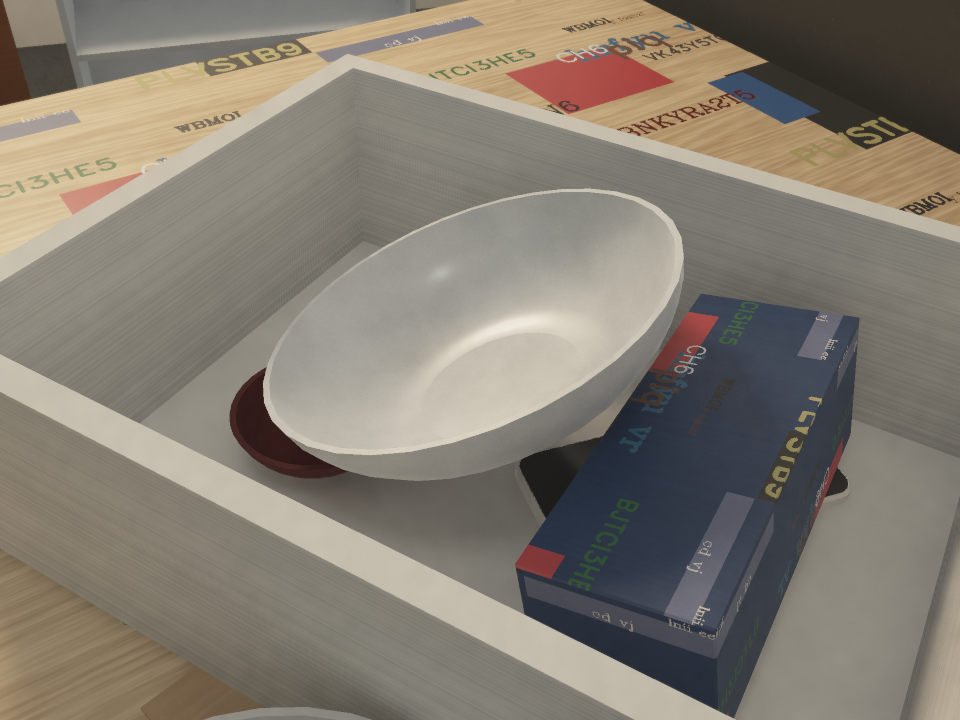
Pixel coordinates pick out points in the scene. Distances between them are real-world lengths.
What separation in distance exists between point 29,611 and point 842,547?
362 millimetres

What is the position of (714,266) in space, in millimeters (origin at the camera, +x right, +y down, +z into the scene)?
(121, -48, 509)

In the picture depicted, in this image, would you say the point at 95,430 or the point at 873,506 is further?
the point at 873,506

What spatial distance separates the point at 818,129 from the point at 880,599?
0.460 metres

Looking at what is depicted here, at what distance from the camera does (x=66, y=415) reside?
0.338 meters

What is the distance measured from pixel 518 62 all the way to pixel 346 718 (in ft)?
2.163

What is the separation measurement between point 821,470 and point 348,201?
1.050 ft

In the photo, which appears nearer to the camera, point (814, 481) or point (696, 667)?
point (696, 667)

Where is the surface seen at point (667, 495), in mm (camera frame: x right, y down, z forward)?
(71, 52, 374)

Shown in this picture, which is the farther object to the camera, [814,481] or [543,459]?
[543,459]

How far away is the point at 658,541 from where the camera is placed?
0.355m

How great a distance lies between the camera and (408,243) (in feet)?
1.681

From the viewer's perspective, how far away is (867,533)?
460 millimetres

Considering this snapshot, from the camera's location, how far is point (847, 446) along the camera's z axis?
50.3cm

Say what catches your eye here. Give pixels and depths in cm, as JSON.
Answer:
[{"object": "bowl", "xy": [479, 335], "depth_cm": 49.6}]

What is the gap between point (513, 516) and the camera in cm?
46.1

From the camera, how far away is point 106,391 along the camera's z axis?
1.547ft

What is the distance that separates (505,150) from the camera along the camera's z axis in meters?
0.535
